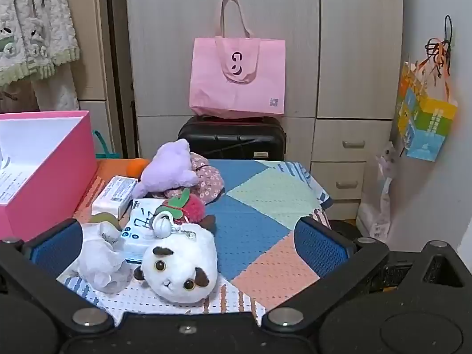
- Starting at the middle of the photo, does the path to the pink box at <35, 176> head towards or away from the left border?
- Towards
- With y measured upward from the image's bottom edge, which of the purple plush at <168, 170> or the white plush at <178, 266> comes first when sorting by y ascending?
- The white plush
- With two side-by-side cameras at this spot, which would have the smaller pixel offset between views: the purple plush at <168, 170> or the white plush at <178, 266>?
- The purple plush
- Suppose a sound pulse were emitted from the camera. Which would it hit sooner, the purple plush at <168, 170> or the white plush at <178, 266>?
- The white plush
